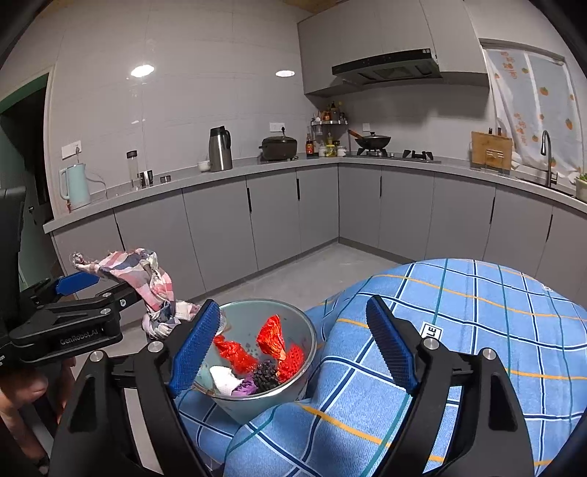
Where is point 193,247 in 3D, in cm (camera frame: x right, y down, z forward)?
(-54.9, 3.8, 121.1)

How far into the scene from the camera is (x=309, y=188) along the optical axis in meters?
1.649

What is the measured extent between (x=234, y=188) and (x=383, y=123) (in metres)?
1.575

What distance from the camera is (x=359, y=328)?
312 mm

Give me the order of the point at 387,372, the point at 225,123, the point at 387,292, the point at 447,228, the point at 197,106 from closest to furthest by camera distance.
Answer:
the point at 387,372 → the point at 387,292 → the point at 447,228 → the point at 197,106 → the point at 225,123

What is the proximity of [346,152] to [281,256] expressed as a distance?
1178mm

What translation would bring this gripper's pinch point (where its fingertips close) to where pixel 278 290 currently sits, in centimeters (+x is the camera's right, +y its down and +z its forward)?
(-7.8, 29.0, 134.7)

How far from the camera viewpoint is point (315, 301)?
134.2 centimetres

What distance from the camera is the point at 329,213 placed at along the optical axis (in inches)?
73.43

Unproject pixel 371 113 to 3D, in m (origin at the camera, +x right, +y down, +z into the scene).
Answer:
(0.801, -1.261, 1.893)

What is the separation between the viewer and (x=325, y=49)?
1.594 metres

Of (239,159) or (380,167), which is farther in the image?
(239,159)

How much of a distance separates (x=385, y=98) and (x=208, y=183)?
70.71 inches

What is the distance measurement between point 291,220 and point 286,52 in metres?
1.778

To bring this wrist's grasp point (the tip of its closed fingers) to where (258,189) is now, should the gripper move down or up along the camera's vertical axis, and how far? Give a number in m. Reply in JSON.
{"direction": "up", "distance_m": 0.357}

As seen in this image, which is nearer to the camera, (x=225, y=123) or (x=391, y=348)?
(x=391, y=348)

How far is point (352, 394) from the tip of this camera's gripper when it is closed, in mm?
168

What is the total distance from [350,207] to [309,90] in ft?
4.278

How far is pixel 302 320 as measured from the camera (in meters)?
0.371

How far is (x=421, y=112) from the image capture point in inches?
59.16

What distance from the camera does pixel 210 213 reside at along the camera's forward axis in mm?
1222

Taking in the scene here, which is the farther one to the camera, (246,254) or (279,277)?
(279,277)

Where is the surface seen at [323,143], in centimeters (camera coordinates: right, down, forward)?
(35.8, -104.4, 225.6)

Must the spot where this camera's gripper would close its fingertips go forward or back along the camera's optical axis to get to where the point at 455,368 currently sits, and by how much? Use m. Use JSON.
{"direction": "back", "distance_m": 0.069}

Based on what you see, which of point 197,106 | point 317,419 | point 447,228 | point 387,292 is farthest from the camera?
point 197,106

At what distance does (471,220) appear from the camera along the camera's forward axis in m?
1.057

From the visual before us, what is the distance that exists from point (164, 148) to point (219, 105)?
57.8 centimetres
